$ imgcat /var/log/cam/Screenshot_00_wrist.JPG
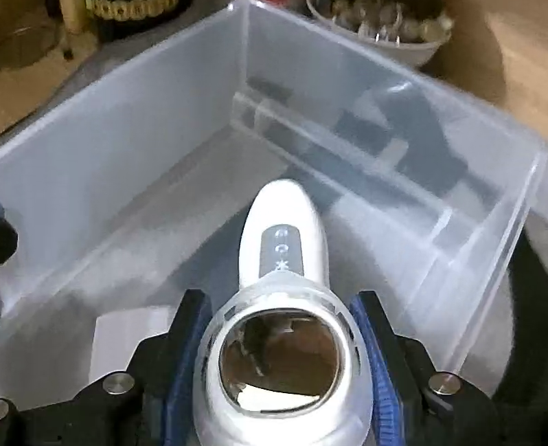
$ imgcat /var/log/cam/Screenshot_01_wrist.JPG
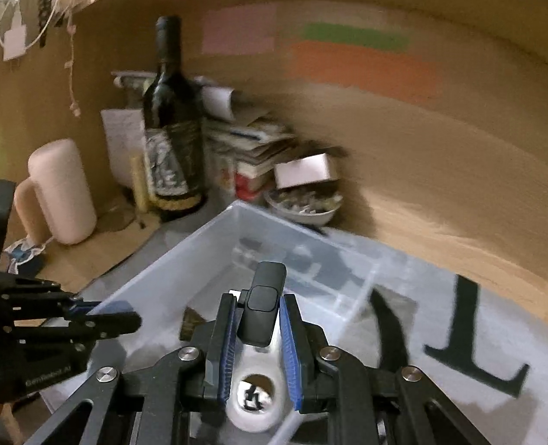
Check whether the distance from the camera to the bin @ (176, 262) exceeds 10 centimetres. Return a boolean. True
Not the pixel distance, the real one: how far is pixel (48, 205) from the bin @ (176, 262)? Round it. 24 centimetres
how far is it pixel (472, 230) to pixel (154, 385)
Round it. 43 centimetres
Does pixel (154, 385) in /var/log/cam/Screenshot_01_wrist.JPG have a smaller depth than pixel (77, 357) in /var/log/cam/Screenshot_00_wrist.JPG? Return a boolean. True
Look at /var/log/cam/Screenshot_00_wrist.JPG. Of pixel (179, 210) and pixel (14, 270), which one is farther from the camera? Pixel (179, 210)
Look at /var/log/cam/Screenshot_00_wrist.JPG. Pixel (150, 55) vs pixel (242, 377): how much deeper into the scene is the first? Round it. 8 centimetres
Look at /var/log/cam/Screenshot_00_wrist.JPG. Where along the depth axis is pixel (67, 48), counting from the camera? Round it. 30 centimetres
